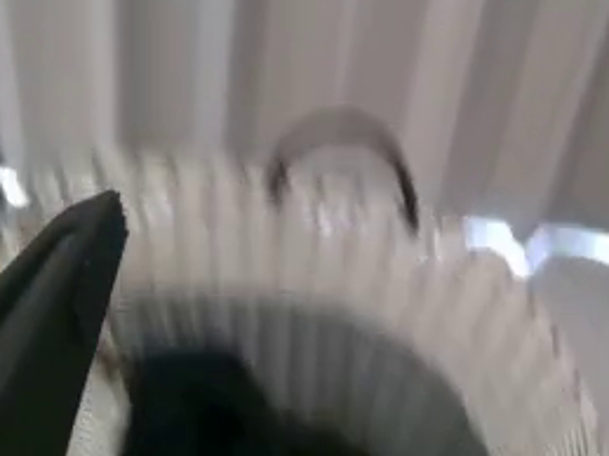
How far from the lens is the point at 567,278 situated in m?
1.42

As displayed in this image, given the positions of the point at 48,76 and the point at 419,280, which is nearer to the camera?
the point at 419,280

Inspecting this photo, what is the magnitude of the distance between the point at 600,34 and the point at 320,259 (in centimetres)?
80.9

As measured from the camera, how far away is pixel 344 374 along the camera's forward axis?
80.1cm

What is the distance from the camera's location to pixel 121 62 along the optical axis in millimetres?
1260

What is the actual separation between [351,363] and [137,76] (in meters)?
0.71

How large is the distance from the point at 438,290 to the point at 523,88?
763mm

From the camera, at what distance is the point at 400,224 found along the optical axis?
0.69m

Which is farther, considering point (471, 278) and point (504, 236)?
point (504, 236)

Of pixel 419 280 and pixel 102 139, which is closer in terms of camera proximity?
pixel 419 280

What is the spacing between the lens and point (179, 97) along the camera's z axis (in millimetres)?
1318

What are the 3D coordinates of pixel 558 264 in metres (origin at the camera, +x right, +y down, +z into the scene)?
(0.500, 0.071, 1.462)

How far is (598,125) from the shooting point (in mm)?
1386

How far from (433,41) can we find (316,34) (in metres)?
0.20

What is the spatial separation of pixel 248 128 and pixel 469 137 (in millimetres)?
407

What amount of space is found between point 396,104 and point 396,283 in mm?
701

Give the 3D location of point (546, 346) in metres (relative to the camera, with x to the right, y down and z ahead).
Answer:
(0.191, 0.093, 0.586)

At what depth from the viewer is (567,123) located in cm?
136.5

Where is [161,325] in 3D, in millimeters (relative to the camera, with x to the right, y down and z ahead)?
(-148, 101, 802)

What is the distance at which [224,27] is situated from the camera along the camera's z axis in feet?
4.02

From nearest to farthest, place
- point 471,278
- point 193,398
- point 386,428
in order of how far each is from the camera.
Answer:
point 193,398
point 471,278
point 386,428

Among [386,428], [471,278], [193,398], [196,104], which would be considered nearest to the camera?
[193,398]

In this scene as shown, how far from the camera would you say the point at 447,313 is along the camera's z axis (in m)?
0.70
